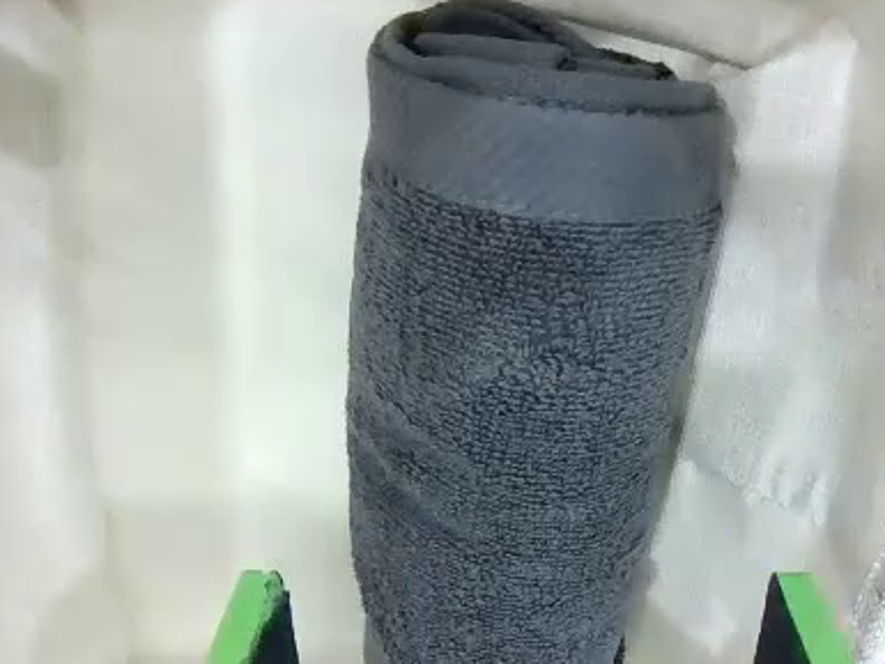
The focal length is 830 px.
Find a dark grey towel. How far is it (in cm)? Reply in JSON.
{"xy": [543, 178], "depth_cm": 15.3}
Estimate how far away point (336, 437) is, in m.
0.253
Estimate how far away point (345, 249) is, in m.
0.229
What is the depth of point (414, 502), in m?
0.191
